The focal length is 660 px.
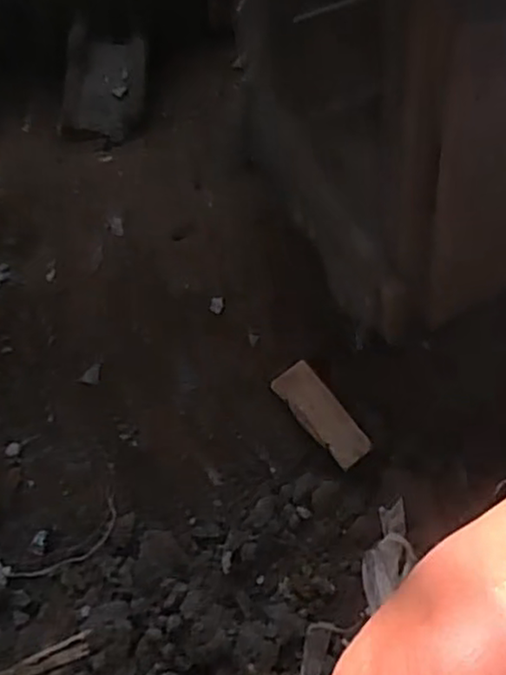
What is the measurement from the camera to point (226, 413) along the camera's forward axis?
27.92 inches

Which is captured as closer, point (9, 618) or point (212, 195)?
point (9, 618)

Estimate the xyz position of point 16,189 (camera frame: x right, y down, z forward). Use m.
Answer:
(-0.311, -0.204, 0.945)

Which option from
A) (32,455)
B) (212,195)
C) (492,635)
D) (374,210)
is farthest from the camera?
(212,195)

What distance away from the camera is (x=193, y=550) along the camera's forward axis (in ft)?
2.175

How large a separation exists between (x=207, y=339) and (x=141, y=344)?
2.68 inches

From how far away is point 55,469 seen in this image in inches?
27.92

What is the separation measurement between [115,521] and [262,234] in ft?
1.047

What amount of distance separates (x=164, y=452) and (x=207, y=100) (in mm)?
661

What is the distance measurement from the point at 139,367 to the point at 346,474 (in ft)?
0.788

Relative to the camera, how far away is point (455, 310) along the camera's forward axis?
63.7 centimetres

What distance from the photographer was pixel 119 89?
1.096 meters

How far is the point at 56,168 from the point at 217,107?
0.286 metres

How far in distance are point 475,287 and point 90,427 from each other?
40.8 cm

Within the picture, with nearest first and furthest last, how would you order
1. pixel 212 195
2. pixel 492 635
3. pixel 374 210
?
pixel 492 635 → pixel 374 210 → pixel 212 195

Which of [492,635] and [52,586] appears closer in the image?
[492,635]

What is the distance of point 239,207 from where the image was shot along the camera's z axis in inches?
30.14

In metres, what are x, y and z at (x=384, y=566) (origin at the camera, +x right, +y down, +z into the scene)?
(0.122, 0.203, 0.606)

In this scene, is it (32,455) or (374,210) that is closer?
(374,210)

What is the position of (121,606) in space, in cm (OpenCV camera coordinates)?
(-10.8, 23.2, 63.9)

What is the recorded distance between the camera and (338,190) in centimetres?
63.5

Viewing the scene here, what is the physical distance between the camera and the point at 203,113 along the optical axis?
3.635 ft

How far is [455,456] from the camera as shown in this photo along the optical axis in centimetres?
68.1
